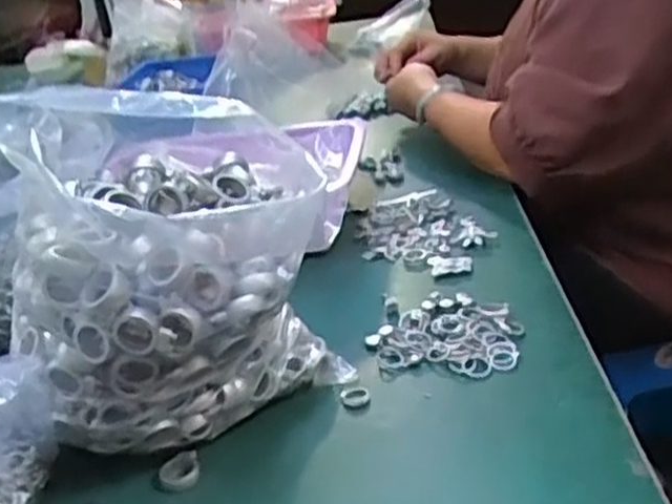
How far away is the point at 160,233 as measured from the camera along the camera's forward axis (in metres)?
0.450

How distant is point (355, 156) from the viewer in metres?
0.936

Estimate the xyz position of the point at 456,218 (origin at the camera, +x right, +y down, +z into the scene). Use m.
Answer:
(0.123, -0.034, 0.814)

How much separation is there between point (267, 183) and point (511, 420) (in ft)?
0.773

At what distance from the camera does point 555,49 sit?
0.752 metres

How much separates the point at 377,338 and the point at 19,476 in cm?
28.1

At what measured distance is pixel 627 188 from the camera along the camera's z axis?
0.831 meters

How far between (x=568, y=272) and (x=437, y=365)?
388 millimetres

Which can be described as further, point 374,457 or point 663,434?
point 663,434

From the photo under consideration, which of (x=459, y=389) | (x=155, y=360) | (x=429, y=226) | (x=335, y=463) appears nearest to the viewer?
(x=155, y=360)

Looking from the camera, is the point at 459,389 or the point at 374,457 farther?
the point at 459,389

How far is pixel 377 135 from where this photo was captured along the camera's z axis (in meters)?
1.042

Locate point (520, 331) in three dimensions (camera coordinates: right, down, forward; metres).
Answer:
(0.144, 0.062, 0.622)

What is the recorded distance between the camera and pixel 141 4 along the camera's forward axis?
169.4 centimetres

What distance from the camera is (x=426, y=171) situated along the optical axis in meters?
0.973

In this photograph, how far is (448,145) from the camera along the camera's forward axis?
1.038m

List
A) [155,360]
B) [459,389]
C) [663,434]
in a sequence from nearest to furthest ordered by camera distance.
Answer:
[155,360], [459,389], [663,434]

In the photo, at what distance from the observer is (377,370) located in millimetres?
609

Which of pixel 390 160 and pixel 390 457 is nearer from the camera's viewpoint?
pixel 390 457

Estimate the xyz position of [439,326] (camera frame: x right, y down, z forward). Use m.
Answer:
(0.084, 0.060, 0.647)

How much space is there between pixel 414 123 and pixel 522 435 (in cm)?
61.9

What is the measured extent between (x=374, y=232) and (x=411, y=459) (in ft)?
1.159

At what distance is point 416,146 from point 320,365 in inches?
20.06
